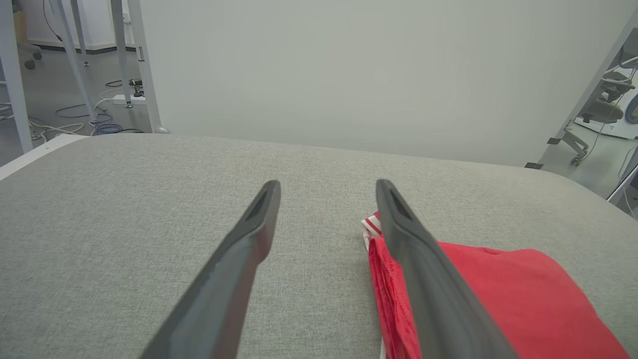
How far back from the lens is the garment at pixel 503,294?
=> 20.8 centimeters
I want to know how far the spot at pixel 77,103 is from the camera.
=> 134.8 centimeters
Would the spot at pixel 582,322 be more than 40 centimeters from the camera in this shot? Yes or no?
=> No
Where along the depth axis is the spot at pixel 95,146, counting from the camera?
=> 37.7 centimeters
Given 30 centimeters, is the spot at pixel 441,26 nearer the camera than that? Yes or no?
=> No
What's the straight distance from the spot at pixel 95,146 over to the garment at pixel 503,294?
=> 56.7 centimeters
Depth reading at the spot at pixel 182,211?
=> 27.1 centimeters
